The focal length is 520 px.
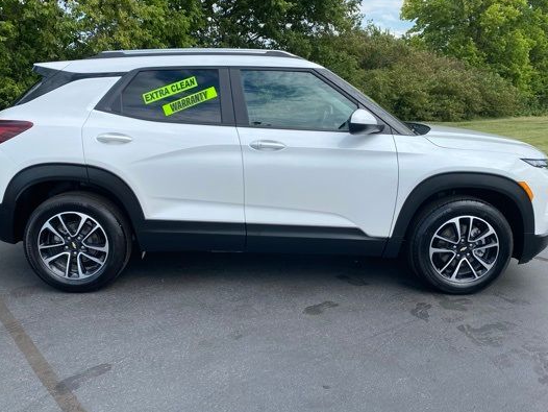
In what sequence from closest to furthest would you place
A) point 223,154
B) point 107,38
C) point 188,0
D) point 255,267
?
point 223,154, point 255,267, point 107,38, point 188,0

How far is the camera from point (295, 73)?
3.96m

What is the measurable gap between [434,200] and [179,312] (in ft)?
6.82

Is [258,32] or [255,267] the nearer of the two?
[255,267]

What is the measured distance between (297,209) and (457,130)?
5.88 feet

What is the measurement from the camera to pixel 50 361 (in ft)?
9.95

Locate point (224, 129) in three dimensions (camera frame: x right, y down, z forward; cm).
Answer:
(-36, -56, 384)

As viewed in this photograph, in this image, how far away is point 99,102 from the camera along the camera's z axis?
390 cm

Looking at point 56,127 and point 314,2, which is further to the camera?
point 314,2

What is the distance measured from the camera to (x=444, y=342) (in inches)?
130

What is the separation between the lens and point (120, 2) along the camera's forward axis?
48.2 ft

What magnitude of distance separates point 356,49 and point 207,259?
2648cm

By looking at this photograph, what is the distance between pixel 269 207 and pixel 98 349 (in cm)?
152

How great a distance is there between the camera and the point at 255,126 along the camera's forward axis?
3.85 meters

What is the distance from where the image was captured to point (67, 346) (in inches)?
126

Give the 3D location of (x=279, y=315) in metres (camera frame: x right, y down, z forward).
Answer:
(0.04, 0.77, 3.66)

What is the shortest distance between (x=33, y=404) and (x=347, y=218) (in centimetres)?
233

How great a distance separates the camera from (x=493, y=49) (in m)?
37.6

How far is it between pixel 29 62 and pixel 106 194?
14.2 m

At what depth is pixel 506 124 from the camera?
23344mm

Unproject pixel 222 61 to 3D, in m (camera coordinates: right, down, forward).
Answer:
(-0.39, -1.11, 3.98)

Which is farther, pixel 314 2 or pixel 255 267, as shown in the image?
pixel 314 2

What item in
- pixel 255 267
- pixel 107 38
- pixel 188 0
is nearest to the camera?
pixel 255 267
